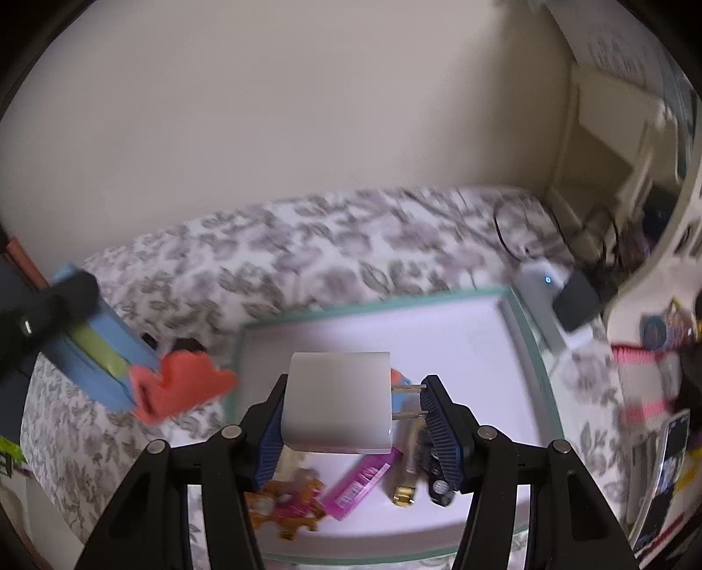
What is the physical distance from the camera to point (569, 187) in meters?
0.38

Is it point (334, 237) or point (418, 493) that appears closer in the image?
point (418, 493)

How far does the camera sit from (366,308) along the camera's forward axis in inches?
10.42

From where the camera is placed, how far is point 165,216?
0.48 m

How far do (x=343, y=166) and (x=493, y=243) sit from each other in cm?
27.5

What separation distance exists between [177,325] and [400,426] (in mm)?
316

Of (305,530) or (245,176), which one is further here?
(245,176)

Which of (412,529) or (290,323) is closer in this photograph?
(412,529)

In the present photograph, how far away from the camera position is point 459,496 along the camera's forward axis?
173mm

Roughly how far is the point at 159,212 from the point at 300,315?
50.2cm

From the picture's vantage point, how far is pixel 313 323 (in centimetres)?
27.6

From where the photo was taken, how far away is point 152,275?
400 mm

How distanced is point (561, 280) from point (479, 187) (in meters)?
0.27

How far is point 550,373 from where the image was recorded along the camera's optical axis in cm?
22.1

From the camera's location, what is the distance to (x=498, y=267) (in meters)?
0.30

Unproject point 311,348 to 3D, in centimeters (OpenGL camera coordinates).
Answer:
(-4.5, -4.1, -27.3)

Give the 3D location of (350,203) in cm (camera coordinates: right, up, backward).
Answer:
(-0.9, 17.1, -41.4)

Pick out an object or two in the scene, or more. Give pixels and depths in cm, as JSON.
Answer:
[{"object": "white tray", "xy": [461, 333], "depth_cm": 26.0}, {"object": "white plug adapter", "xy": [336, 403], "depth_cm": 9.4}]
